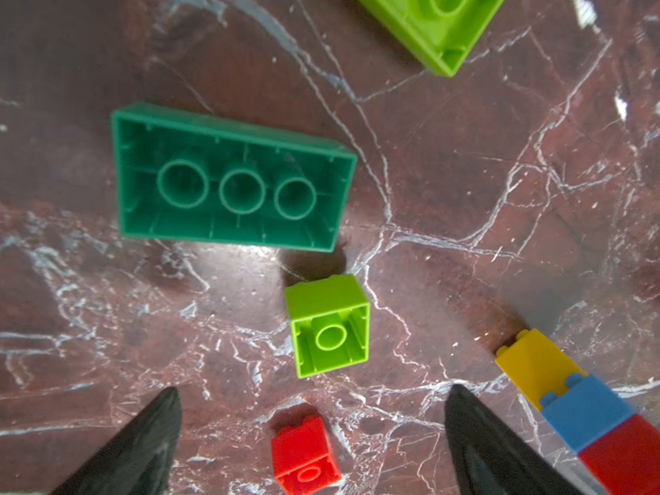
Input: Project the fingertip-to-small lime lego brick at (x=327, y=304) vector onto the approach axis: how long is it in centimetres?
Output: 2.9
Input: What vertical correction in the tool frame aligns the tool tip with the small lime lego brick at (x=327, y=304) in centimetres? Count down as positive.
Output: -1.2
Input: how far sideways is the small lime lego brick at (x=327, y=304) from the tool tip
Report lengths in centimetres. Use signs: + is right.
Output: 0.5
